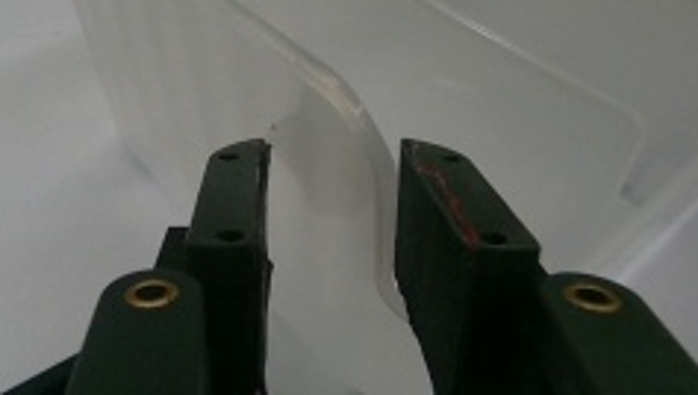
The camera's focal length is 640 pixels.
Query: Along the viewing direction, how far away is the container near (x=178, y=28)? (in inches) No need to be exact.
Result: 4 in
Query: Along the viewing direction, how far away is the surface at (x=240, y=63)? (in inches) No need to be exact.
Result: 4 in
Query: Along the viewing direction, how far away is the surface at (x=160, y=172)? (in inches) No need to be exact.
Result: 7 in
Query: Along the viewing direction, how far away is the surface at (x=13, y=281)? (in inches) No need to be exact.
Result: 6 in
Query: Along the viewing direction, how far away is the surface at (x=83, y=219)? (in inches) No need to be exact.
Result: 7 in
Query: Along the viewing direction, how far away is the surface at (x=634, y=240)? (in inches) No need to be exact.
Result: 7 in
